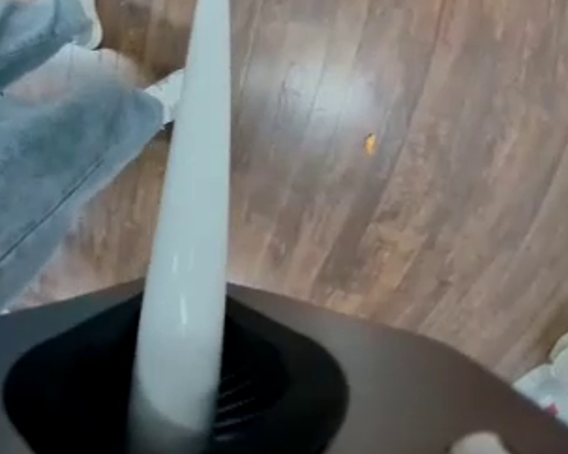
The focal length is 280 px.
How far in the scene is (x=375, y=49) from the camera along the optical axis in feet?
1.810

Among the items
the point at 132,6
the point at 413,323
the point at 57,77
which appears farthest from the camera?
the point at 413,323

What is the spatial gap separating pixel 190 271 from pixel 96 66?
0.760m

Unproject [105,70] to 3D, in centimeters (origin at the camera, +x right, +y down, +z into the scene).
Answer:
(-44.7, -39.1, 54.7)

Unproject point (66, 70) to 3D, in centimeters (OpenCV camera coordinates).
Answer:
(-59.0, -41.1, 53.7)

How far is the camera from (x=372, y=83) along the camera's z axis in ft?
1.932

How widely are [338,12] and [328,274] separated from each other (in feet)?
2.168

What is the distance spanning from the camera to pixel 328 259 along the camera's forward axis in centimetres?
81.5

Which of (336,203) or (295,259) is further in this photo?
(295,259)

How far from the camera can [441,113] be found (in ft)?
2.049

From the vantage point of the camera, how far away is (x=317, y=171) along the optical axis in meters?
0.690

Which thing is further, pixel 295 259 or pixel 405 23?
pixel 295 259

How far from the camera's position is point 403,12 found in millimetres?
511

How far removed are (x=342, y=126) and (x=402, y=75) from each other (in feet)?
0.579

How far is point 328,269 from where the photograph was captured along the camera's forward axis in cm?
83.0

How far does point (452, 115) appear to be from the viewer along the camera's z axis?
24.69 inches

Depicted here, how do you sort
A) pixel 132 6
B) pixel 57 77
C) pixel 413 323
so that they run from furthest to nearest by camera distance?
pixel 413 323 > pixel 57 77 > pixel 132 6

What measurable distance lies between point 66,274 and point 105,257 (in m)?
0.260

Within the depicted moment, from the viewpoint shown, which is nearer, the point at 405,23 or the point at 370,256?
the point at 405,23

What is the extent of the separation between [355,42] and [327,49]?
0.064 metres

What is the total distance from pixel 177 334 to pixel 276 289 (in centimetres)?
79.9

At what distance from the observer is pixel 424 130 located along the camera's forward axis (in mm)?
644

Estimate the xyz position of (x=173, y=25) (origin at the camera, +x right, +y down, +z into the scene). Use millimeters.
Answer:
(-235, -461, 503)
